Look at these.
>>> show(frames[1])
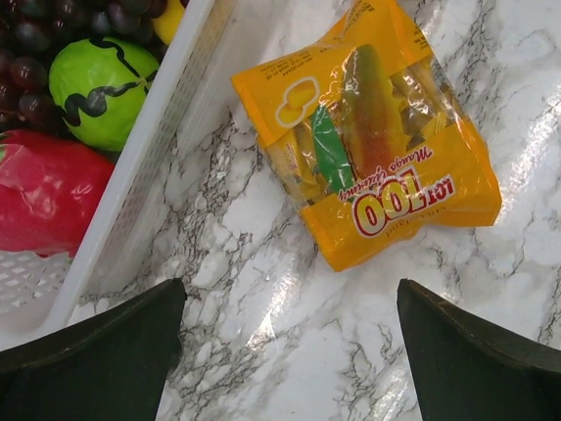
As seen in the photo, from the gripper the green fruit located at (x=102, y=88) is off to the left.
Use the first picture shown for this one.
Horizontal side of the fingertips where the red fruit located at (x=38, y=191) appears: left
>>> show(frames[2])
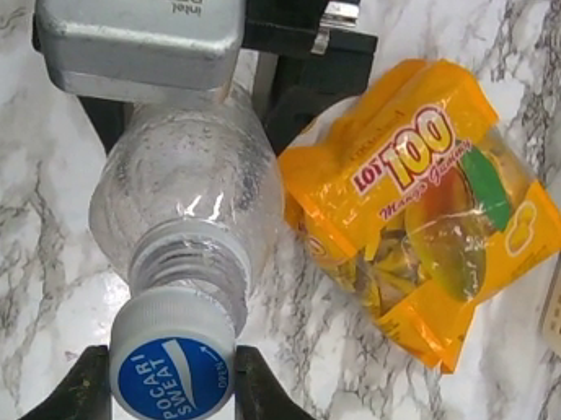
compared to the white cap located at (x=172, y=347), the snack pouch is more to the right in this shot.
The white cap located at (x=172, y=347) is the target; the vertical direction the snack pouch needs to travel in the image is down.
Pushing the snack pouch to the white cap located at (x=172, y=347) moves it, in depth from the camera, closer
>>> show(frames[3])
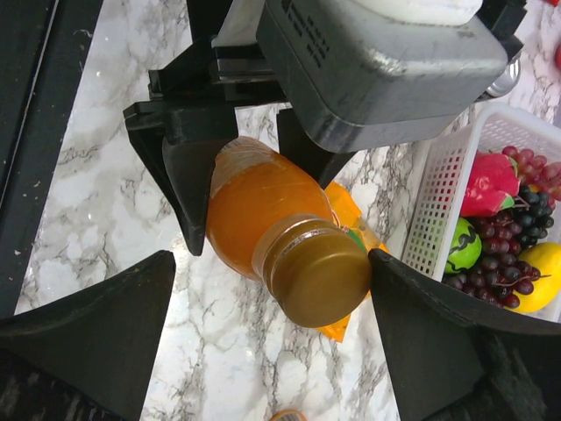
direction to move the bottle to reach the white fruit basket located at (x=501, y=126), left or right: right
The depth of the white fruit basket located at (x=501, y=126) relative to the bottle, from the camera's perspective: farther.
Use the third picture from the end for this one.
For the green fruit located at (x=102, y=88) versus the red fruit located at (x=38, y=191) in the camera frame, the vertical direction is up.
